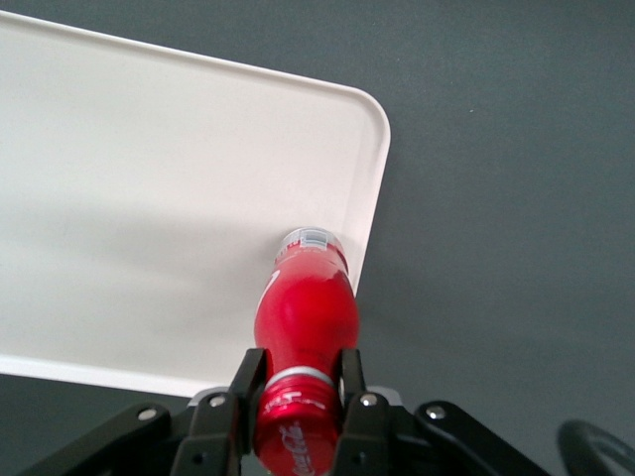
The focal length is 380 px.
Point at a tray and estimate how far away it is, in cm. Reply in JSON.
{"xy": [162, 168], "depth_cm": 27.1}
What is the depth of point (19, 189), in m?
0.268
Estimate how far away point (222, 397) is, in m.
0.113
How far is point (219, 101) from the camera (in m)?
0.263
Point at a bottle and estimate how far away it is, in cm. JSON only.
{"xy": [308, 319], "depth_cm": 15.9}
